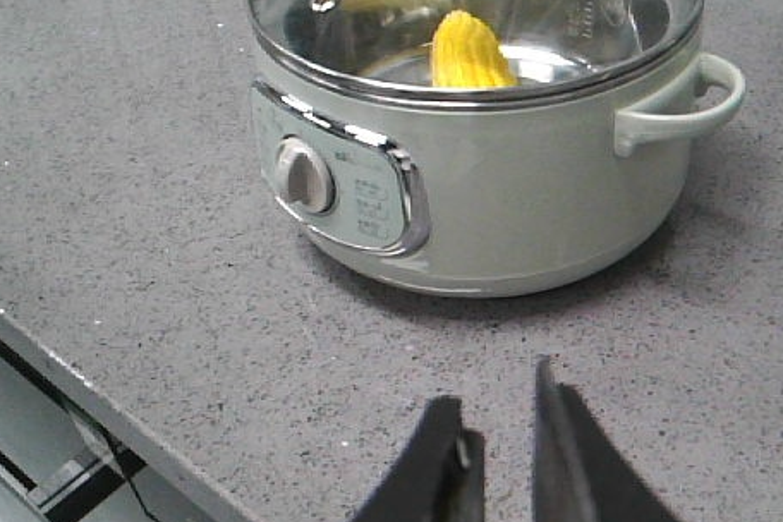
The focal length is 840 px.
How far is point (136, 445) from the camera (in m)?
0.414
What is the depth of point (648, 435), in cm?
39.5
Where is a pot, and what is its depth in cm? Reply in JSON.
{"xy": [438, 188], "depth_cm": 38.7}
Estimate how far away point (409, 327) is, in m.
0.449
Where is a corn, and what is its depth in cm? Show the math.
Position in the image: (466, 59)
Opposite edges: (431, 48), (498, 48)
Apparent size = 498 − 431 = 67 px
Real size ≈ 4.1 cm
Distance = focal length × real size / apparent size = 840 × 4.1 / 67 = 51.4 cm
